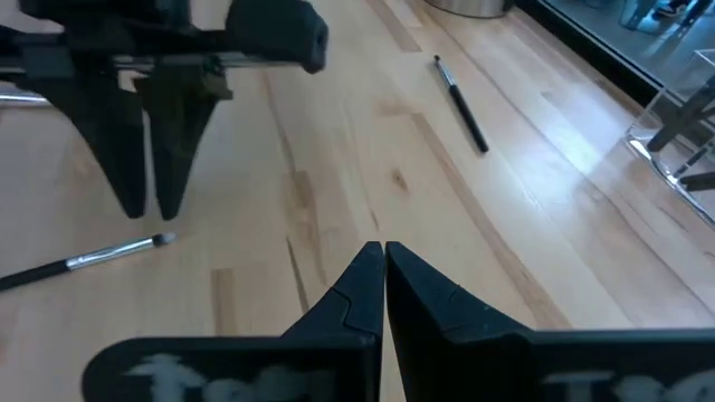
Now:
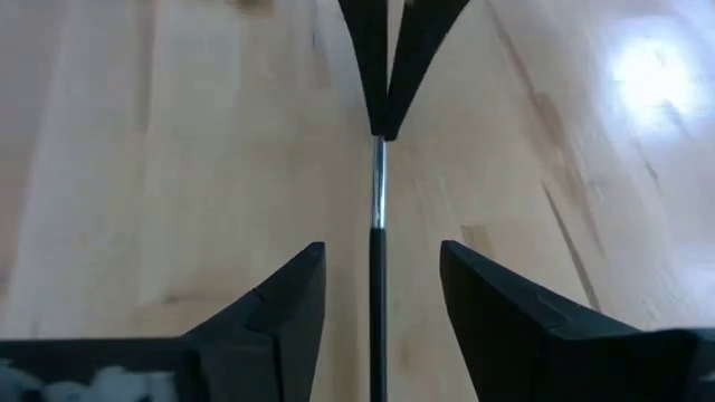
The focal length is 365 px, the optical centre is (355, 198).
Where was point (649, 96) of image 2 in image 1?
[383, 167]
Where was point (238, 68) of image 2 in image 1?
[57, 169]
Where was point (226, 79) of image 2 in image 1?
[44, 177]
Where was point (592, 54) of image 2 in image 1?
[346, 141]
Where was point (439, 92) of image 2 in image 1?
[219, 175]
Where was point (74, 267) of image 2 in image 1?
out of view
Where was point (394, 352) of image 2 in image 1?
hidden
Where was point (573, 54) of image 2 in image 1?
[331, 142]
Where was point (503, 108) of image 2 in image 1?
[267, 184]
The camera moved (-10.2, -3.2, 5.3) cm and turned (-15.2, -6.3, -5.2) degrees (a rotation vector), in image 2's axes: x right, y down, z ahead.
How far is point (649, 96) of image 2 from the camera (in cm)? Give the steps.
Same point in image 1: (383, 167)
Lens distortion: small
Corrected for the turn = (383, 167) rotated by (15.2, 6.3, 5.2) degrees = (435, 68)
Shift in x = 435 - 649 = -214 px
Pixels from centre = 435 - 355 = 80 px
Depth = (focal length · move right - pixels from centre · move ahead) / shift = (365 · (-10.2) - 80 · 5.3) / (-214) = (-3723 - 424) / (-214) = -4147 / (-214) = 19.4 cm
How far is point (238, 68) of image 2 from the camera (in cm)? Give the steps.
Same point in image 1: (57, 169)
Lens distortion: small
Corrected for the turn = (57, 169) rotated by (15.2, 6.3, 5.2) degrees = (110, 48)
Shift in x = 110 - 238 = -128 px
Pixels from centre = 110 - 355 = -245 px
Depth = (focal length · move right - pixels from centre · move ahead) / shift = (365 · (-10.2) - (-245) · 5.3) / (-128) = (-3723 - (-1298.5)) / (-128) = -2424.5 / (-128) = 18.9 cm
